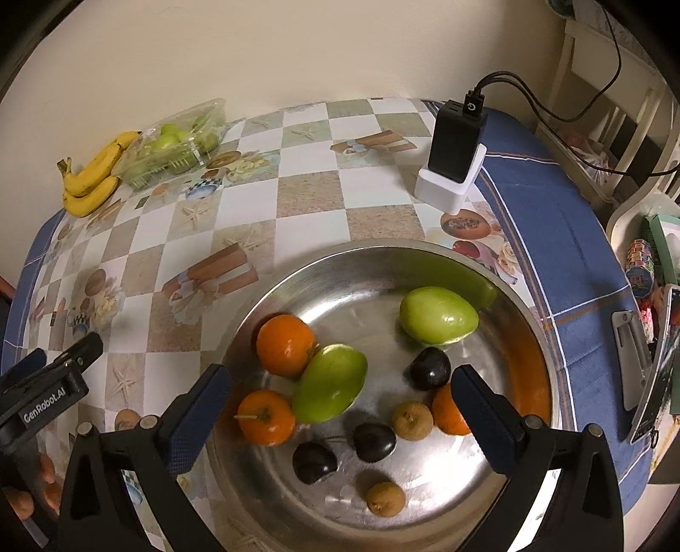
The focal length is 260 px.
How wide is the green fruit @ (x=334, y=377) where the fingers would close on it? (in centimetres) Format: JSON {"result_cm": 3.3}
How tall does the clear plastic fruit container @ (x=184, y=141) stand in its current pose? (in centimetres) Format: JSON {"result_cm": 5.1}
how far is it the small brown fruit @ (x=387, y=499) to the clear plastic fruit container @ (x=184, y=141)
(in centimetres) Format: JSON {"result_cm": 41.5}
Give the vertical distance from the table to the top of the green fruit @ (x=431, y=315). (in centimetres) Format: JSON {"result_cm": 3.3}
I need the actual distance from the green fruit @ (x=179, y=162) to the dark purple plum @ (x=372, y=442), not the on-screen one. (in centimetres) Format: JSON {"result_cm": 38.2}
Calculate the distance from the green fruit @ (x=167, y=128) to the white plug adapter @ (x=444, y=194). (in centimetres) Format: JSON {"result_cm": 42.7}
